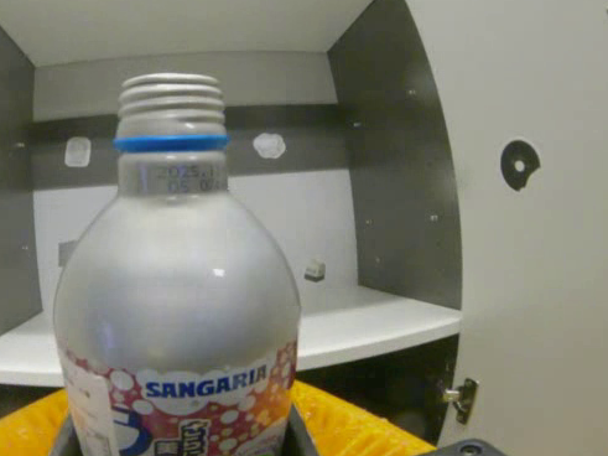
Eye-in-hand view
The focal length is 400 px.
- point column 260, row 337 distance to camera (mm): 79
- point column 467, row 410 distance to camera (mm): 315
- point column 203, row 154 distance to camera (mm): 84
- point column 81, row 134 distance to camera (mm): 464
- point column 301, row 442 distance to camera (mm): 99
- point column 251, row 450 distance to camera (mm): 86
